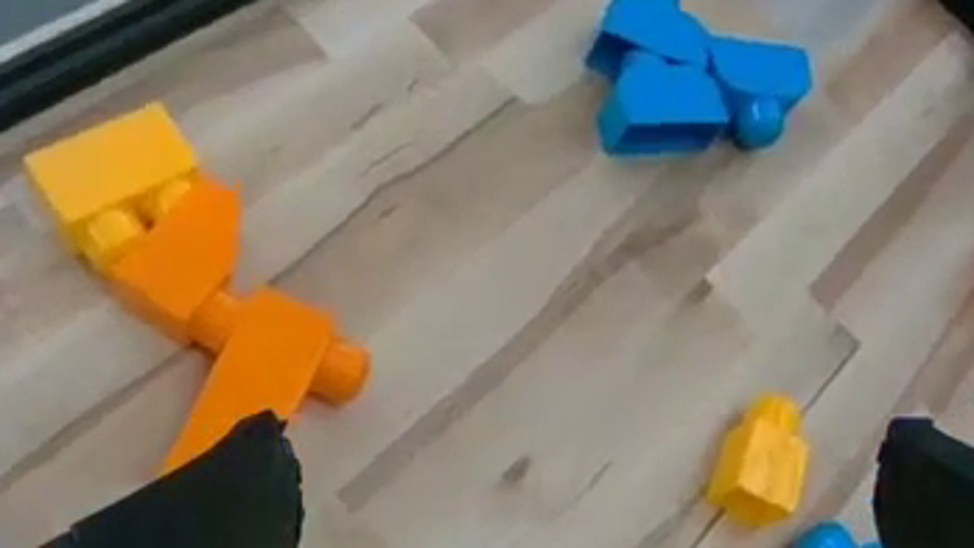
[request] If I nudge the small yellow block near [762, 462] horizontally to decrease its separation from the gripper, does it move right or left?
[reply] left
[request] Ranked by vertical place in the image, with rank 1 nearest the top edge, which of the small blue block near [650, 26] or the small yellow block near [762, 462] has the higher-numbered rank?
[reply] the small yellow block
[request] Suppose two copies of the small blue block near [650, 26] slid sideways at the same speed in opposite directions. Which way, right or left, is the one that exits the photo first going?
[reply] right
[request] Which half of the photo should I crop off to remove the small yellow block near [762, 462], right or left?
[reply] right
